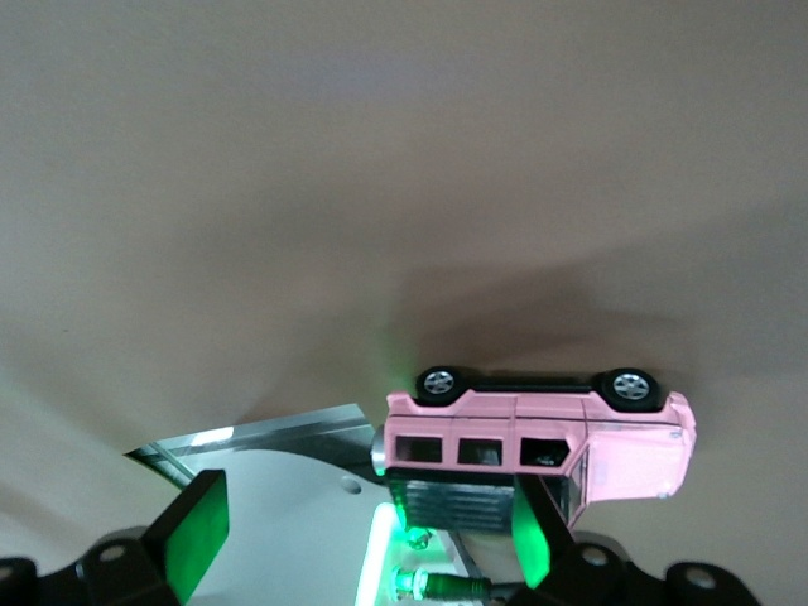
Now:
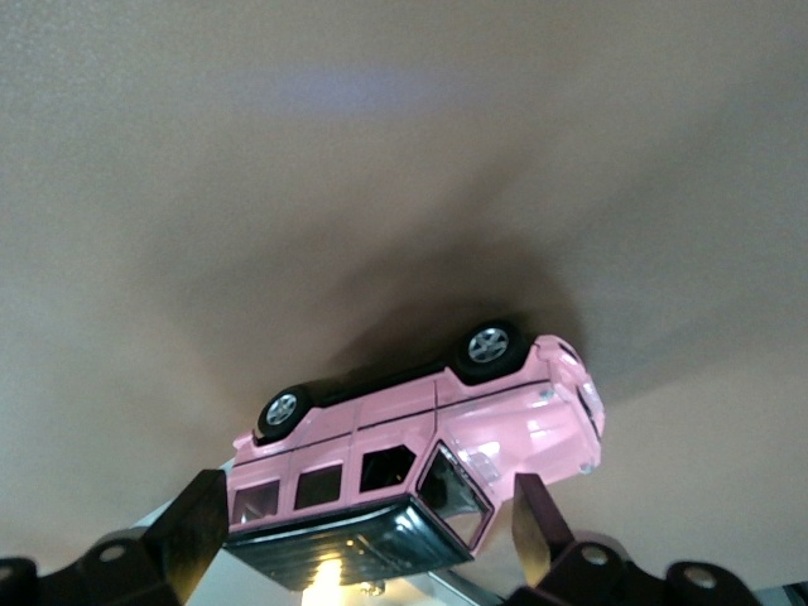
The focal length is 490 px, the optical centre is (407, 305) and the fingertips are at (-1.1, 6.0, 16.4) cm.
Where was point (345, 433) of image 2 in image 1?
[503, 417]
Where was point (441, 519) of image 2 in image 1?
[565, 501]
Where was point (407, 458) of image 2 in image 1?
[557, 450]
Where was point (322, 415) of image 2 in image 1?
[478, 397]
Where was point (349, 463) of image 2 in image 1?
[509, 441]
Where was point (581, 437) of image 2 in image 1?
[677, 472]
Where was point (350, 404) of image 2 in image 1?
[505, 396]
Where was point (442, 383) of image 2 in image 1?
[588, 402]
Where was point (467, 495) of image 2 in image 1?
[577, 489]
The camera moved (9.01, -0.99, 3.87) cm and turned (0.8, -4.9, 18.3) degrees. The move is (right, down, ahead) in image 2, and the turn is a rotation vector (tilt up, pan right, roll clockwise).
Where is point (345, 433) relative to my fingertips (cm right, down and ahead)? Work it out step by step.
Match in image 1: (503, 417)
Lens distortion: small
Corrected for the turn = (503, 417) rotated by (-0.8, 4.9, -18.3) degrees = (580, 383)
Shift in x = 580 - 345 = 235 px
Pixels from centre = 580 - 407 = 173 px
Depth = (focal length * move right - pixels from centre * move ahead) / shift = (490 * 9.01 - 173 * 3.87) / 235 = (4414.9 - 669.51) / 235 = 3745.39 / 235 = 15.9 cm
Right of the camera = (x - centre x) * depth / focal length = (345 - 407) * 15.9 / 490 = -2.0 cm
Down from the camera = (y - centre y) * depth / focal length = (433 - 305) * 15.9 / 490 = 4.2 cm
Offset = (right, down, depth) - fingertips = (-2.0, 4.2, 15.9) - (-1.1, 6.0, 16.4) = (-0.9, -1.8, -0.5) cm
Is that point where the fingertips would close? no
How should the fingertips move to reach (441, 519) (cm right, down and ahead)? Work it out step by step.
Match in image 1: (565, 501)
Lens distortion: small
Corrected for the turn = (565, 501) rotated by (-0.8, 4.9, -18.3) degrees = (671, 447)
Shift in x = 671 - 441 = 230 px
Pixels from centre = 671 - 407 = 264 px
Depth = (focal length * move right - pixels from centre * move ahead) / shift = (490 * 9.01 - 264 * 3.87) / 230 = (4414.9 - 1021.68) / 230 = 3393.22 / 230 = 14.8 cm
Right of the camera = (x - centre x) * depth / focal length = (441 - 407) * 14.8 / 490 = 1.0 cm
Down from the camera = (y - centre y) * depth / focal length = (519 - 305) * 14.8 / 490 = 6.5 cm
Offset = (right, down, depth) - fingertips = (1.0, 6.5, 14.8) - (-1.1, 6.0, 16.4) = (2.1, 0.5, -1.6) cm
Is that point where the fingertips would close? maybe
